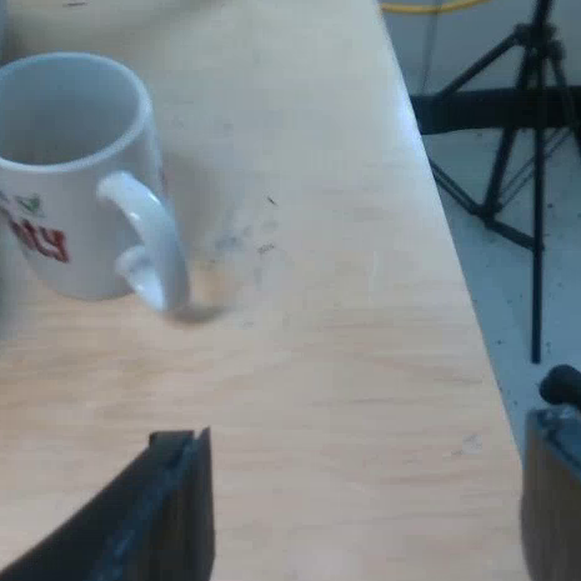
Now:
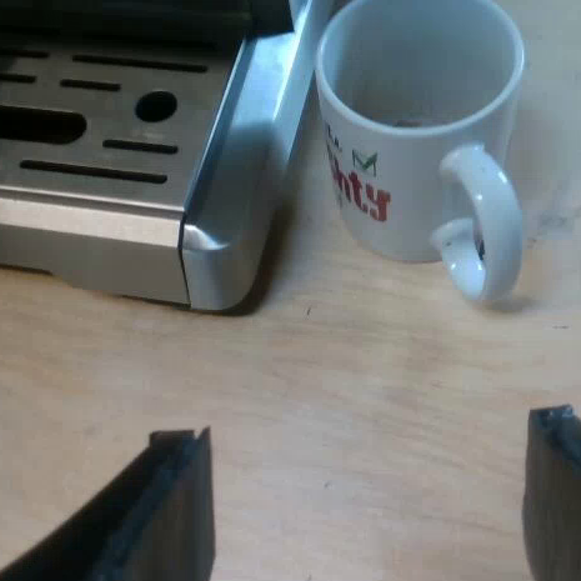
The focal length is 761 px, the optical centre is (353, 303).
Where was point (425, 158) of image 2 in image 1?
[82, 190]
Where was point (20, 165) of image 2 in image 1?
out of view
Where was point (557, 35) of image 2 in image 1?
[206, 98]
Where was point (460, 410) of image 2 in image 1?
[172, 410]
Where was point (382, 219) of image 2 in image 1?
[66, 259]
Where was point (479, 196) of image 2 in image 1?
[133, 214]
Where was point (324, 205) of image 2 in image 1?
[16, 267]
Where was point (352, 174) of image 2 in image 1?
[24, 220]
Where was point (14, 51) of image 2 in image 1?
out of view
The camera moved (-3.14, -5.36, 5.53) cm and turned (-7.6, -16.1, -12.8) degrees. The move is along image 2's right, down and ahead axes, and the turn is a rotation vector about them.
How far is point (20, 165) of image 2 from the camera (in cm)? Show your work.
Match in image 1: out of view, so can't triangulate
Depth ≈ 33.7 cm
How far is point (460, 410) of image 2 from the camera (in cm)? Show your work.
Match in image 1: (172, 410)
Lens distortion: small
Corrected for the turn = (172, 410) rotated by (7.6, 16.1, 12.8) degrees = (381, 289)
Disparity in y = 289 − 410 = -121 px
Pixels from centre = 289 − 303 = -14 px
Depth = (focal length × move down − pixels from centre × move ahead) ÷ disparity = (761 × (-5.36) − (-14) × 5.53) ÷ (-121) = (-4078.96 − (-77.42)) ÷ (-121) = -4001.54 ÷ (-121) = 33.1 cm
